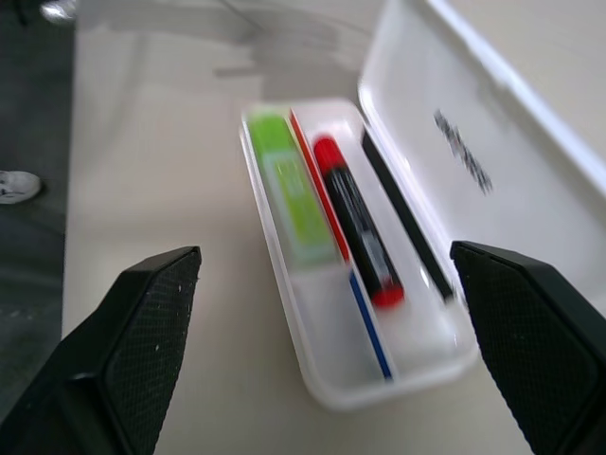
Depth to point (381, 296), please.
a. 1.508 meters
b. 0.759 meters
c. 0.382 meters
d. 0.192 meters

d

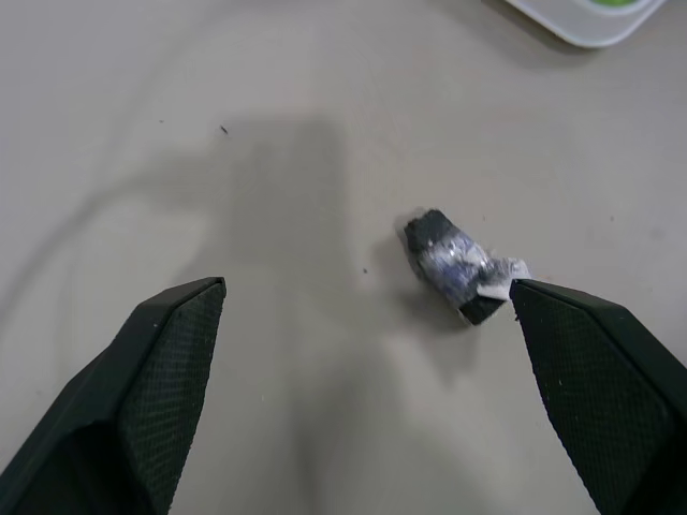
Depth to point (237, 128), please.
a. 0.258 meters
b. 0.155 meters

b

